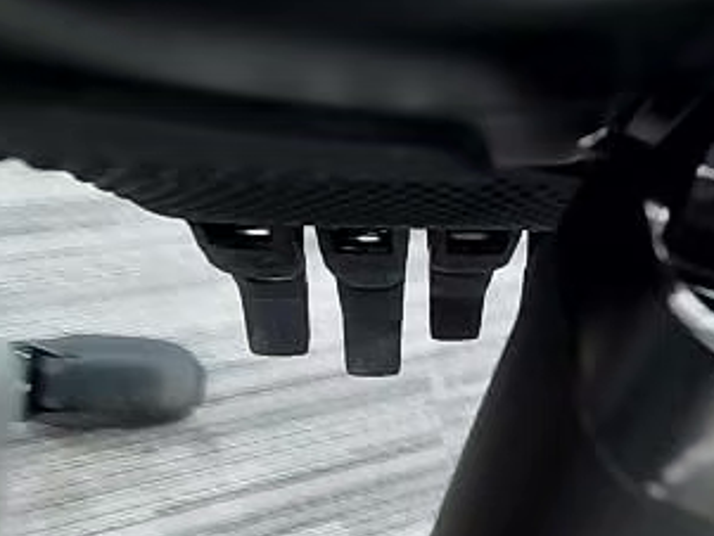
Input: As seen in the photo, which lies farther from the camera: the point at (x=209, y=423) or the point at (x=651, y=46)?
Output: the point at (x=209, y=423)
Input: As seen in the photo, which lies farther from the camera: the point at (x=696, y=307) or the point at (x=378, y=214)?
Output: the point at (x=378, y=214)
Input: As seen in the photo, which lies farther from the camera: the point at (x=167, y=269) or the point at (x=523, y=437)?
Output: the point at (x=167, y=269)
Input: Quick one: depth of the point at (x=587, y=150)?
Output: 6.9 cm
